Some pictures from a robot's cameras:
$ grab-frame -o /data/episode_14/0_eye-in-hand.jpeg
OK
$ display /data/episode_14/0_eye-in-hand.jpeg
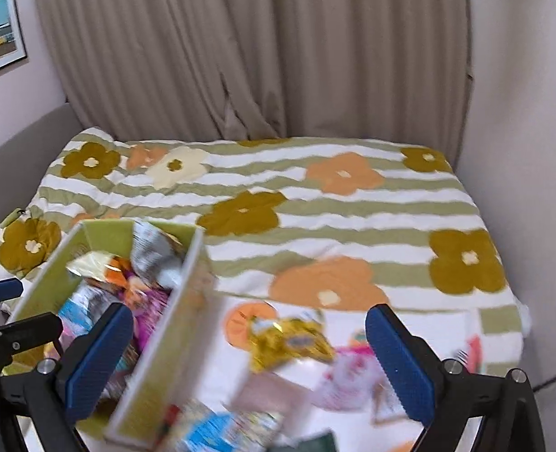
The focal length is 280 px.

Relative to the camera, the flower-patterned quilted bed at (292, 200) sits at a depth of 33.6 inches.
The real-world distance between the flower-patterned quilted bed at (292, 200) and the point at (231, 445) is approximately 28.1 inches.
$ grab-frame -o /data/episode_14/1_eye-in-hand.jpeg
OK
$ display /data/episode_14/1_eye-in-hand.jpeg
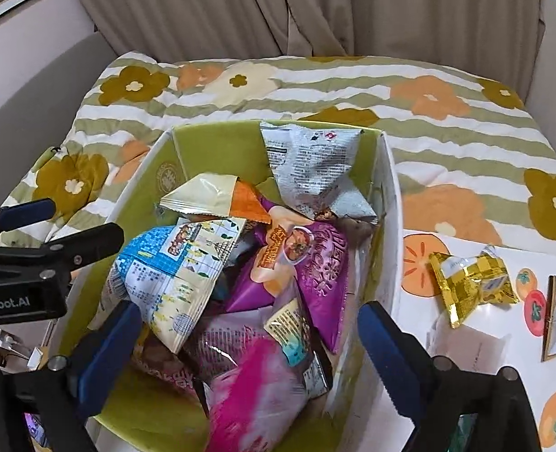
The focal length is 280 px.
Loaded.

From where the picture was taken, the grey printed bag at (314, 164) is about 8.9 inches away.
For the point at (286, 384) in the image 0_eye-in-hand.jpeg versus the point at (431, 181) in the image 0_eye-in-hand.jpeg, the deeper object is the point at (431, 181) in the image 0_eye-in-hand.jpeg.
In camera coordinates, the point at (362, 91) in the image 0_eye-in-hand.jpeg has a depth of 43.7 inches.
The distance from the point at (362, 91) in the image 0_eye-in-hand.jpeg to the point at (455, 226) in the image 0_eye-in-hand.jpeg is 29.2 inches.
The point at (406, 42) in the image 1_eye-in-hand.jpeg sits 34.4 inches from the camera.
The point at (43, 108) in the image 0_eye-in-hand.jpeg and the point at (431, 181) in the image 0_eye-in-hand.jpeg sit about 73.2 inches from each other.
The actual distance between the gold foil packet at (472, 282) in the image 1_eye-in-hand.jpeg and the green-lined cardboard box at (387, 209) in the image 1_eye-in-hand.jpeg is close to 4.6 inches.
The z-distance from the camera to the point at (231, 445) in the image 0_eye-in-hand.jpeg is 8.1 inches.
